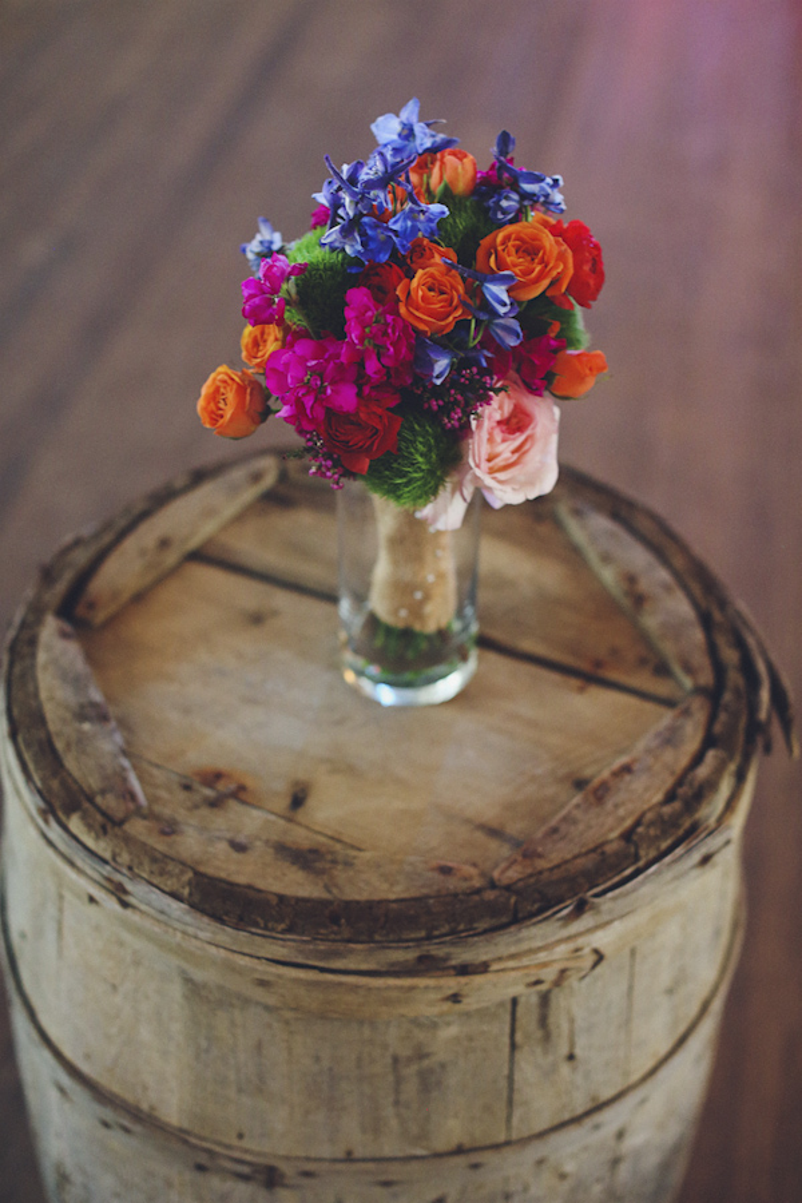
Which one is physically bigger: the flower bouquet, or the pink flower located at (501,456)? the flower bouquet
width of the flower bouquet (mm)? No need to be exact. 196 mm
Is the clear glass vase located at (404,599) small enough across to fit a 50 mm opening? no
